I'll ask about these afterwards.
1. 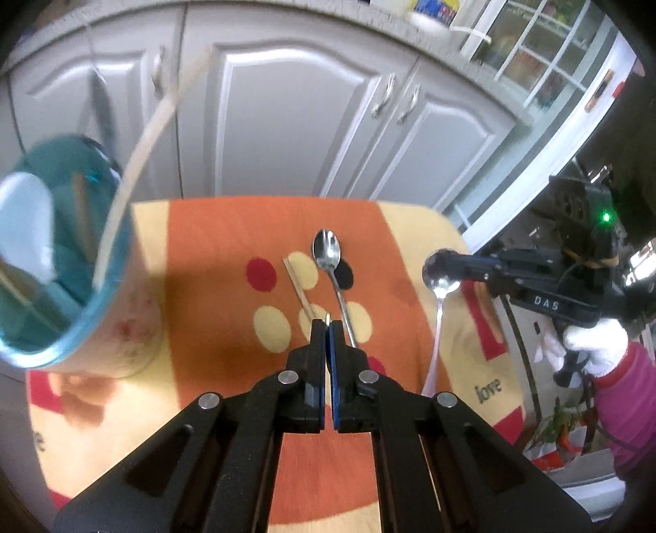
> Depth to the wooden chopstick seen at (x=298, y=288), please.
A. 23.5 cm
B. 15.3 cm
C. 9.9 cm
A
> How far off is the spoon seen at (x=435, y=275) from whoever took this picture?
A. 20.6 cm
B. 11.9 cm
A
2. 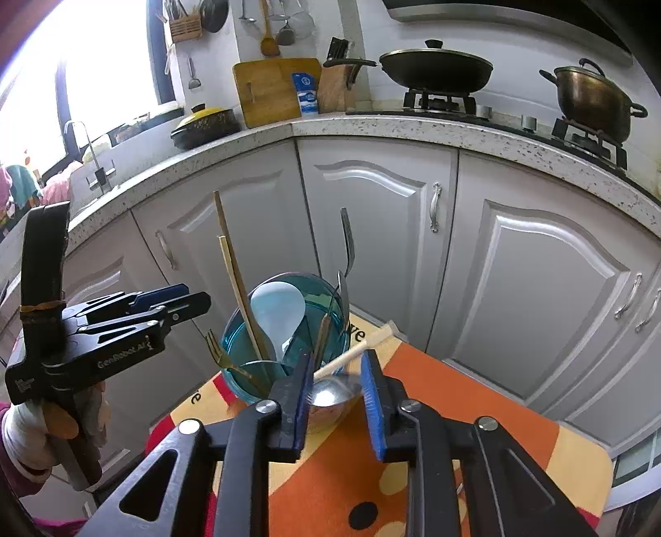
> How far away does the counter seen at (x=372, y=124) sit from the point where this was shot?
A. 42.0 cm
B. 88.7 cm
A
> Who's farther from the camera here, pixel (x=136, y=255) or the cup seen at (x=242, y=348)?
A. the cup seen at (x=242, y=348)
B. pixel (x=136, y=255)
B
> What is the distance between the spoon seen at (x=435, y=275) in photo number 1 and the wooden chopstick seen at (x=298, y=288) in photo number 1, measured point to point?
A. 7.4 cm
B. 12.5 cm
B
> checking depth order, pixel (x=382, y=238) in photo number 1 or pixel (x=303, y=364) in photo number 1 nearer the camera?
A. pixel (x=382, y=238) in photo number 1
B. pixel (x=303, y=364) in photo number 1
B
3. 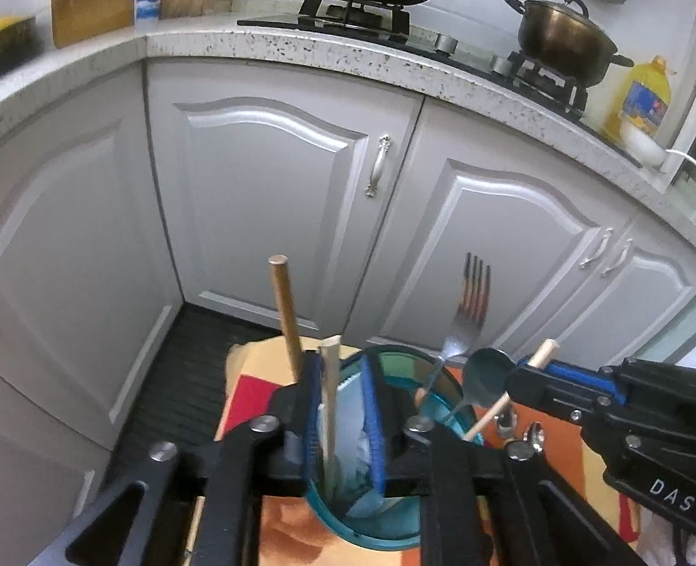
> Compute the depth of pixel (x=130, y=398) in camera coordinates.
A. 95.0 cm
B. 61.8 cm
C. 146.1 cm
B
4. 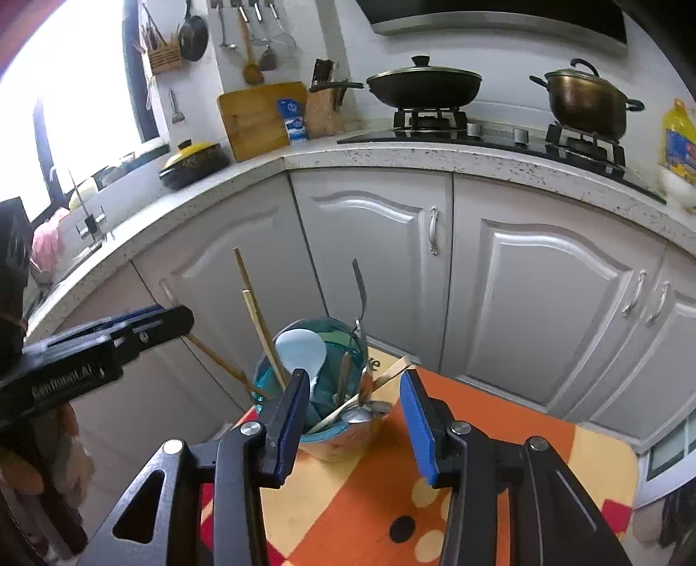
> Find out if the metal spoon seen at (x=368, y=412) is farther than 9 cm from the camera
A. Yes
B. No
A
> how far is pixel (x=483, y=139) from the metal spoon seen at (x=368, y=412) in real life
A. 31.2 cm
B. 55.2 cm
B
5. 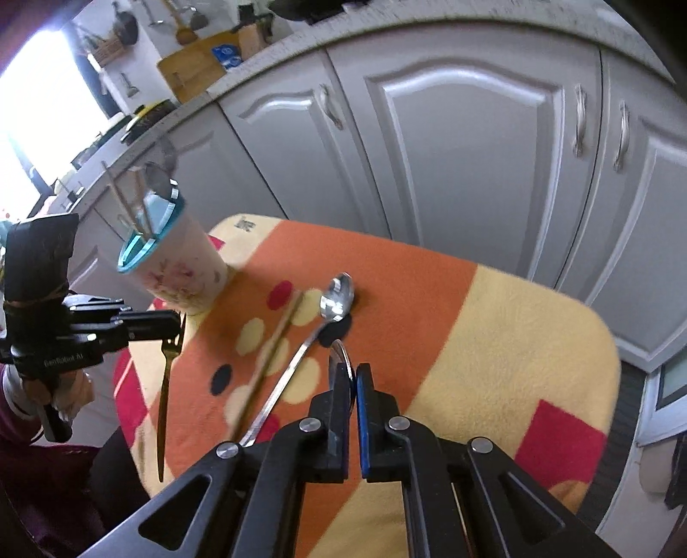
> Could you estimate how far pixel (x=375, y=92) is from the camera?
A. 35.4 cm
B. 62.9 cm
A
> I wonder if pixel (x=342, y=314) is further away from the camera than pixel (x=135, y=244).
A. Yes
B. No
B
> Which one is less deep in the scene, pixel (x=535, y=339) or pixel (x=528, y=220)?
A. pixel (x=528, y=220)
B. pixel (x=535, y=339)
B
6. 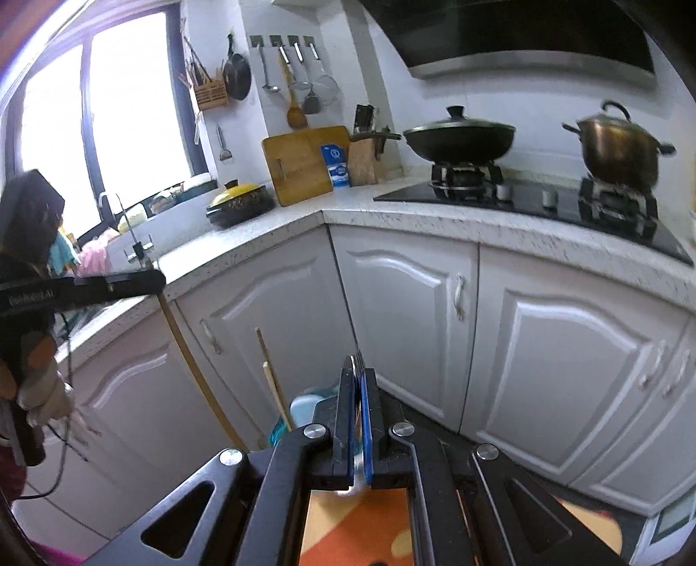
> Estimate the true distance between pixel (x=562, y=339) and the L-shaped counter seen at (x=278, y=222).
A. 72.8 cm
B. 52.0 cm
A
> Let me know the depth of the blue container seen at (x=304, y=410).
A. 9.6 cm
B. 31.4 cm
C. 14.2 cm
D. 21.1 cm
B
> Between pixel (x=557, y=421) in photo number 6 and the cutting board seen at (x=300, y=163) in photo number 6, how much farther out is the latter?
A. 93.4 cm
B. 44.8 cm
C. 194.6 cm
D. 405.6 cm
B
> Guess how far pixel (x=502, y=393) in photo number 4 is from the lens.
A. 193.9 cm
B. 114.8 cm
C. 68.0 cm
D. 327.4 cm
C
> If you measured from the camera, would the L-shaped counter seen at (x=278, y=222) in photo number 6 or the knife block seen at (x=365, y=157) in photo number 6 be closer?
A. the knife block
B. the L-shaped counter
B
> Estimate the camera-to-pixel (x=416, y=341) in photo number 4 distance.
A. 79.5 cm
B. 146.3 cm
A
